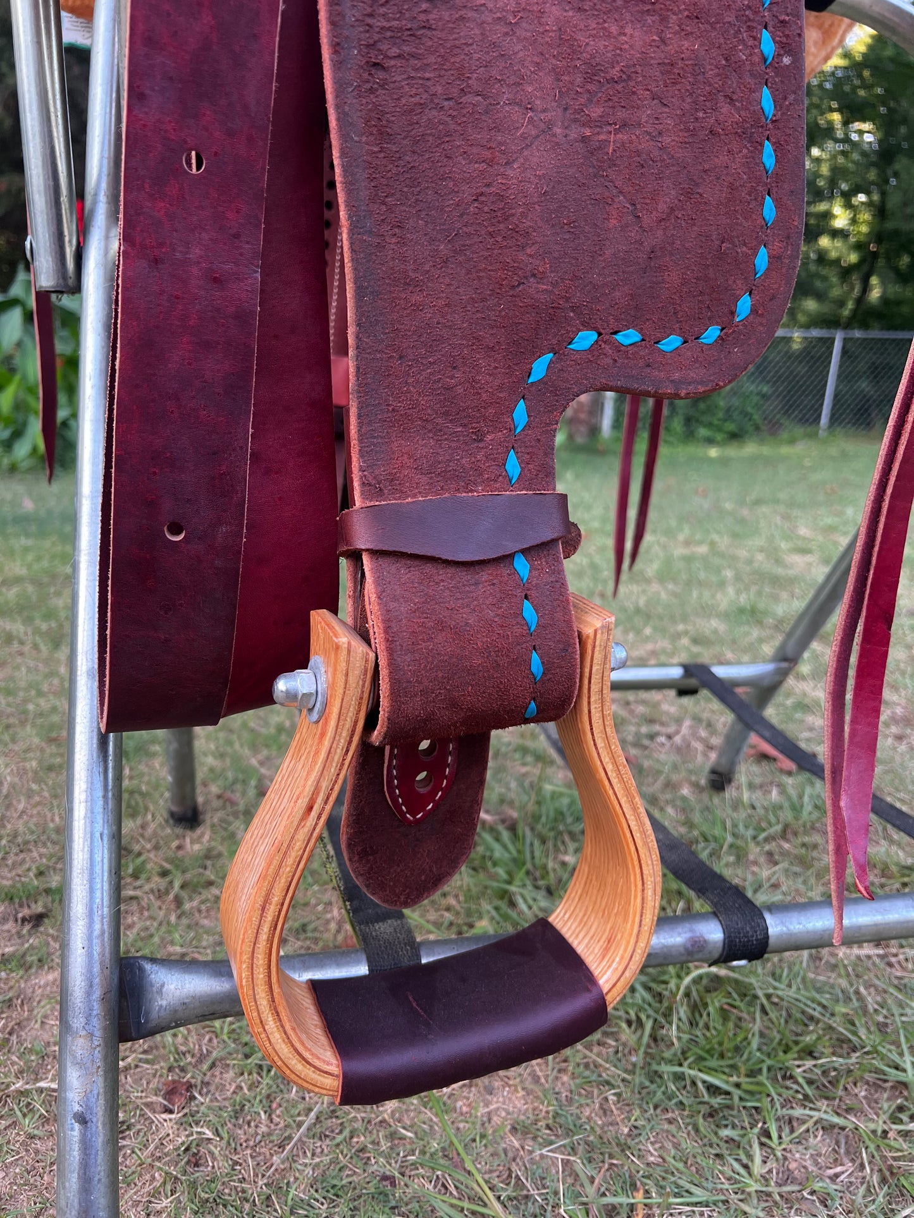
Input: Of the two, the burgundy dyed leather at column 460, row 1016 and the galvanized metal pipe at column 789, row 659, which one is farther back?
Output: The galvanized metal pipe, I'd say.
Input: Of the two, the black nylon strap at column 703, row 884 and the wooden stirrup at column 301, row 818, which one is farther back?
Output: The black nylon strap, I'd say.
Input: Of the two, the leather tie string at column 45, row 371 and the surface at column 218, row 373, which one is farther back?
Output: The leather tie string at column 45, row 371, I'd say.
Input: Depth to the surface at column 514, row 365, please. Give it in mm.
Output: Somewhere near 350 millimeters.
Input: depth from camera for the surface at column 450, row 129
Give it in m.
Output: Estimated at 0.337 meters.
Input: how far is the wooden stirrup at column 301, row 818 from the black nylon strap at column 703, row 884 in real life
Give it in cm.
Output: It's about 18.3 centimeters.
